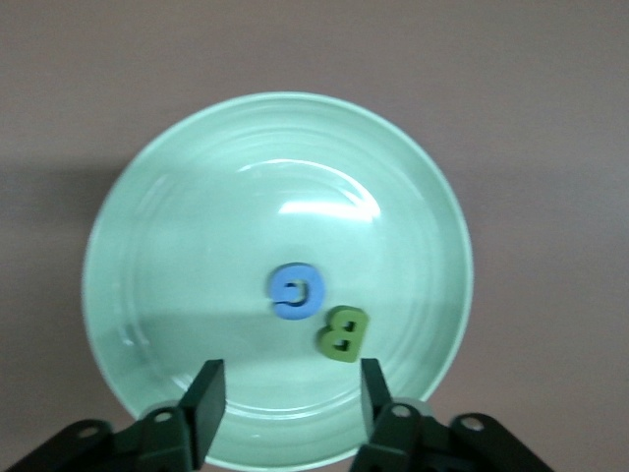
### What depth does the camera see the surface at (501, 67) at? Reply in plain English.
23 cm from the camera.

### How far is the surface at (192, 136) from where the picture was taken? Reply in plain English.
Roughly 18 cm.

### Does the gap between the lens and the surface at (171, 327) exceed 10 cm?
yes

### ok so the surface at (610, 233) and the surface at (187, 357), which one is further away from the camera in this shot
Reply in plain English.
The surface at (610, 233) is deeper.

